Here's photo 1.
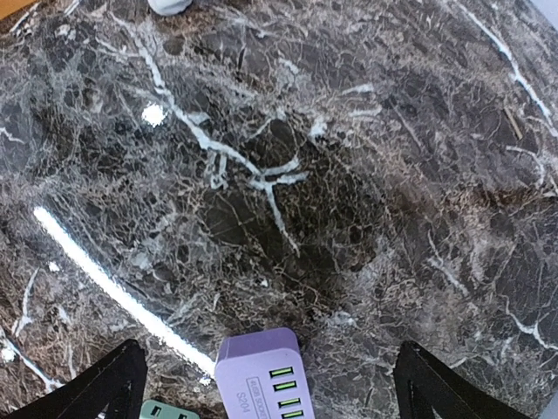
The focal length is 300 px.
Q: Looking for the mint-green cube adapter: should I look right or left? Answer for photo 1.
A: left
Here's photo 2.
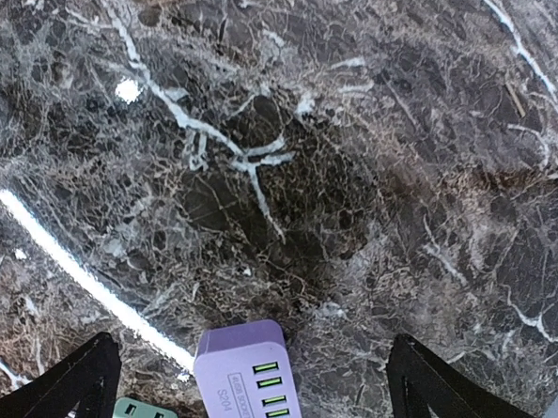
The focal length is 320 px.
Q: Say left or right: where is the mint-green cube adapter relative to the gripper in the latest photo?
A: left
